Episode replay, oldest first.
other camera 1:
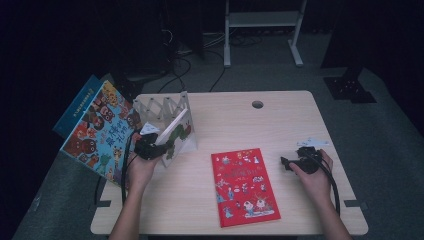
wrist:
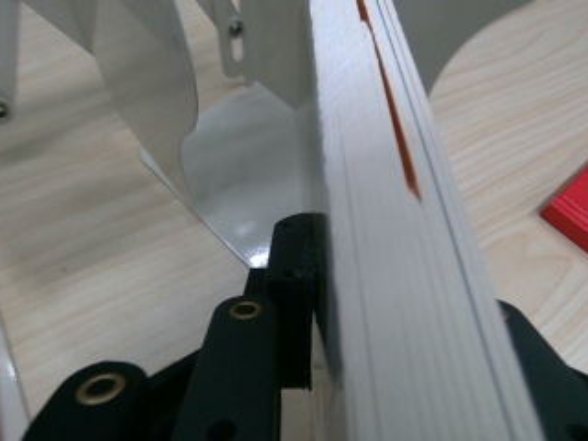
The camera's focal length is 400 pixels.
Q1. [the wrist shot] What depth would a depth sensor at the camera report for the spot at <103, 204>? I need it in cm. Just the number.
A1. 20

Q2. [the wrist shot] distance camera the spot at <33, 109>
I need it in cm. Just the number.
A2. 23

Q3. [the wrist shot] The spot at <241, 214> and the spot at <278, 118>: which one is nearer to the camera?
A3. spot at <241, 214>

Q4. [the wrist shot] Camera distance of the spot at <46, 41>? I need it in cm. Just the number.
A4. 26

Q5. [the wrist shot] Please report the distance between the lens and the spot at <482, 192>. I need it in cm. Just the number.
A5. 21

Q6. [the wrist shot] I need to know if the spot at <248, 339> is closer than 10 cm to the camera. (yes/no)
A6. Yes

